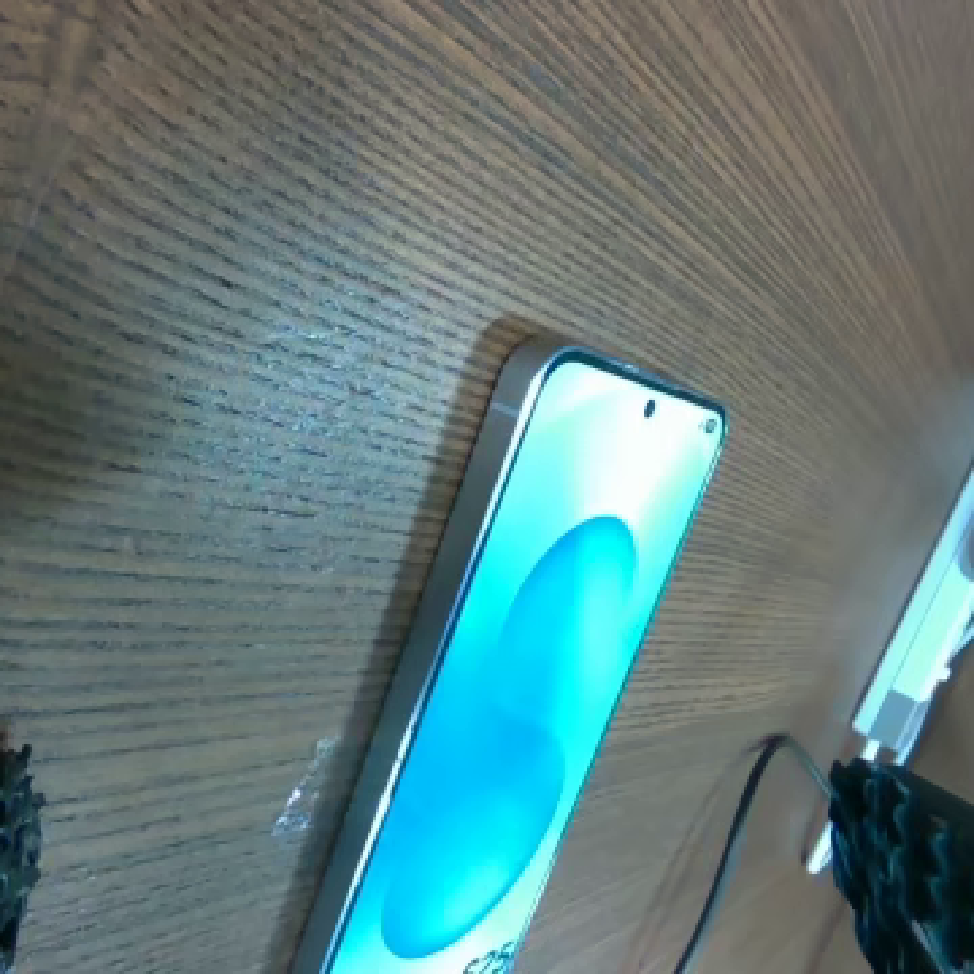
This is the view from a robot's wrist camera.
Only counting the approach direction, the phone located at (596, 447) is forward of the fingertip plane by 6.5cm.
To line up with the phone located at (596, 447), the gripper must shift right.
